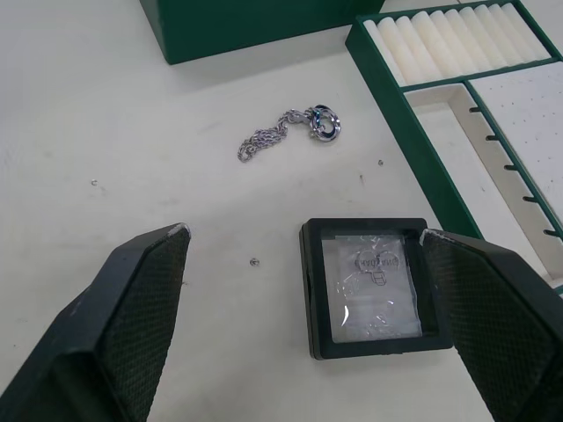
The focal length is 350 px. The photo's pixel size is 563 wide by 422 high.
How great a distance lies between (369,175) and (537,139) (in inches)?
4.44

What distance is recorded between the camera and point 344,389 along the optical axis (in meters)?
0.16

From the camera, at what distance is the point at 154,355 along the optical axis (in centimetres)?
7.5

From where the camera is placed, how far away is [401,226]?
185 millimetres

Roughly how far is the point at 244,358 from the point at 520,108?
231mm

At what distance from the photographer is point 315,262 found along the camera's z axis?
0.17 metres

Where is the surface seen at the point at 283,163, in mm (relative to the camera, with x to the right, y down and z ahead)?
(2, -27, 203)

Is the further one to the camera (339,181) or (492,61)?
(492,61)

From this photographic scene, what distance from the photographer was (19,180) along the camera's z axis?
0.17 m

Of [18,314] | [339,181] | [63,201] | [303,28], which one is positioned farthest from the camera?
[303,28]

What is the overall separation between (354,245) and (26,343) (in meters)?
0.16

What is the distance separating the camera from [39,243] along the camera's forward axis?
0.16 metres

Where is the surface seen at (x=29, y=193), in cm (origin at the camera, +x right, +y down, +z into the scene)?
(-12.6, -0.8, 17.1)

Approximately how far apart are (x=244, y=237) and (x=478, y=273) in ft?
0.41

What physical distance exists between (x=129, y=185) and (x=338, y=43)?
177 millimetres

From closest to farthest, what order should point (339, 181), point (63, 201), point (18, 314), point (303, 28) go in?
point (18, 314) → point (63, 201) → point (339, 181) → point (303, 28)

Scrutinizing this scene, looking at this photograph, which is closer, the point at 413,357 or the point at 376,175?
the point at 413,357

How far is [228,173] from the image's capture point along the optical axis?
0.19 meters

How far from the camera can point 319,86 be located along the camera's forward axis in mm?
231

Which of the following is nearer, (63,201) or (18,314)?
(18,314)

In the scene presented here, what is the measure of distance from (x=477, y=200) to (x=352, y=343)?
0.404ft

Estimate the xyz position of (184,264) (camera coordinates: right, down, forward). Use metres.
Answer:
(-0.028, 0.016, 0.099)

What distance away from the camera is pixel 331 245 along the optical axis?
181 mm
